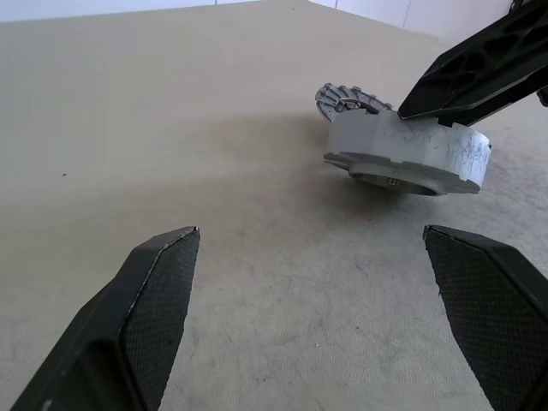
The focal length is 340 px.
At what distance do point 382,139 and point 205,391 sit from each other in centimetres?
14.3

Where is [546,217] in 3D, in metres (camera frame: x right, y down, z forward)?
(0.191, 0.008, 0.233)

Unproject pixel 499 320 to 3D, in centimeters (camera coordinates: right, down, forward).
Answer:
(4.7, 2.4, 6.9)

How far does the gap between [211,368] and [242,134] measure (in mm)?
184

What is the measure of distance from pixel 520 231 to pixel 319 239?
139 mm

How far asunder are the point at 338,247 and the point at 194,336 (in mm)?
94

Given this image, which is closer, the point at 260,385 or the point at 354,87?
the point at 260,385

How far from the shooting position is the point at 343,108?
0.875 ft

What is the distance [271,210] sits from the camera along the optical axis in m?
0.214

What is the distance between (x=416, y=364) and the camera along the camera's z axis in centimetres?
15.1

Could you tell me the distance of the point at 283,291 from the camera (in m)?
0.172

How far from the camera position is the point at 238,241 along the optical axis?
0.193 m

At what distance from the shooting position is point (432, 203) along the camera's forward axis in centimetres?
23.7

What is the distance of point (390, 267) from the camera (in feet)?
0.626

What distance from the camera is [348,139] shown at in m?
0.186

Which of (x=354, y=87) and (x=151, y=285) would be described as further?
(x=354, y=87)

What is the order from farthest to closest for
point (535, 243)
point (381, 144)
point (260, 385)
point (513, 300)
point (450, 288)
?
point (535, 243), point (381, 144), point (260, 385), point (450, 288), point (513, 300)

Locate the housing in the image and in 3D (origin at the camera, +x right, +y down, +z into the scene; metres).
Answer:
(402,148), at (0.065, -0.029, 0.169)
